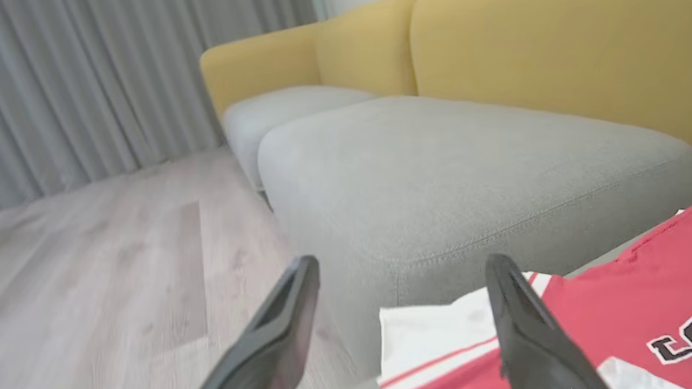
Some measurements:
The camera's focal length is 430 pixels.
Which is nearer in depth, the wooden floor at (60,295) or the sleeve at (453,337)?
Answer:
sleeve
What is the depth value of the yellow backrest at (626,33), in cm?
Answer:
69.2
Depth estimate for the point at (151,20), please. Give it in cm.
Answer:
305.3
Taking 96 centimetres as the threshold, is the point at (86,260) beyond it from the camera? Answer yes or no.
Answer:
Yes
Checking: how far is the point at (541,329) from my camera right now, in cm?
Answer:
7.5
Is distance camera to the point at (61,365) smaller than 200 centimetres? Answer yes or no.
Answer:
Yes
